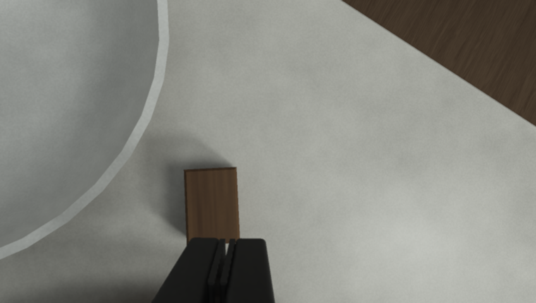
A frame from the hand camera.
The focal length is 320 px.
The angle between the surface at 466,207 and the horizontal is 0 degrees.
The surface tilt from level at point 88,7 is 36 degrees.
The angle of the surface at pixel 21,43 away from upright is 90 degrees.
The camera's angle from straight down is 8 degrees.
